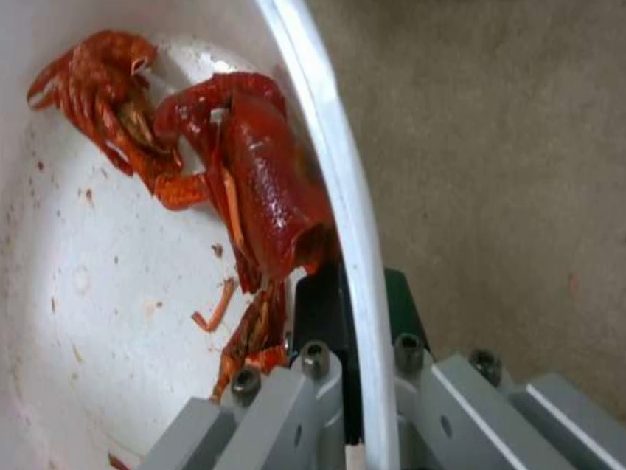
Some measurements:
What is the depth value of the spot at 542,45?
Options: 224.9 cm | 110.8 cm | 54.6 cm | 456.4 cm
54.6 cm
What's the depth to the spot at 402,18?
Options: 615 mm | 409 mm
615 mm
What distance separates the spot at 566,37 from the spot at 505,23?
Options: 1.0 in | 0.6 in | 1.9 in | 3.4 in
3.4 in
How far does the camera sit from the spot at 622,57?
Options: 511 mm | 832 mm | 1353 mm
511 mm
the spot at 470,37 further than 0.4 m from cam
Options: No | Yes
Yes
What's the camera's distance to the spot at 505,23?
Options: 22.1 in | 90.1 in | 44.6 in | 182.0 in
22.1 in
